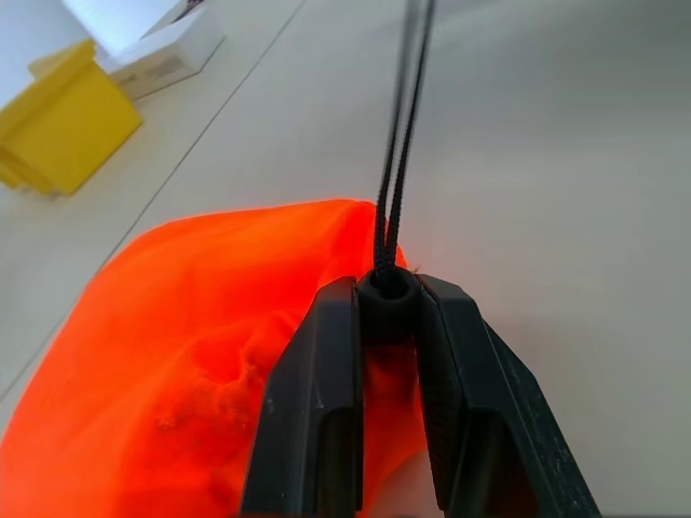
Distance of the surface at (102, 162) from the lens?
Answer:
40.0 centimeters
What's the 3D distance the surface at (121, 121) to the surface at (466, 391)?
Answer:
43.9 centimeters
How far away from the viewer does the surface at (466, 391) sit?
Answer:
6.3 centimeters
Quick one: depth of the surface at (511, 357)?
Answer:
6.8 centimeters
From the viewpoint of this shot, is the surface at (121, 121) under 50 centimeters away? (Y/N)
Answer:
Y
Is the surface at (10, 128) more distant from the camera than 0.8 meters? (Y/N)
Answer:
N
